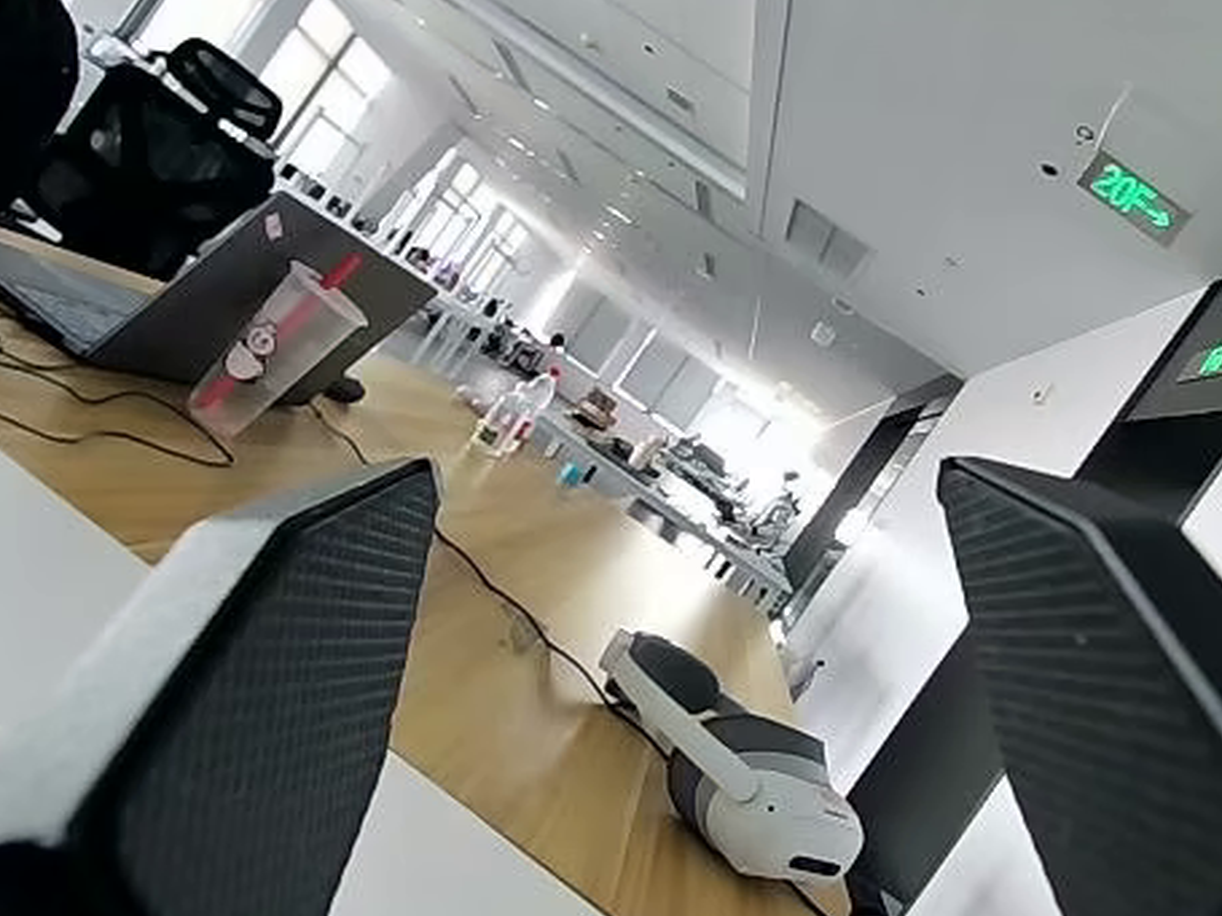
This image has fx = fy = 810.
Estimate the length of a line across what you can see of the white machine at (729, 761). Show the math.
Physical size ~ 27.4 cm
Opposite edges: (606, 650), (847, 867)
Size in the image = sqrt((847 - 606)**2 + (867 - 650)**2) = 324 px
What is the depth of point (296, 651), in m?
0.072
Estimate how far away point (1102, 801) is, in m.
0.069
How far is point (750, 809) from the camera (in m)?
0.614
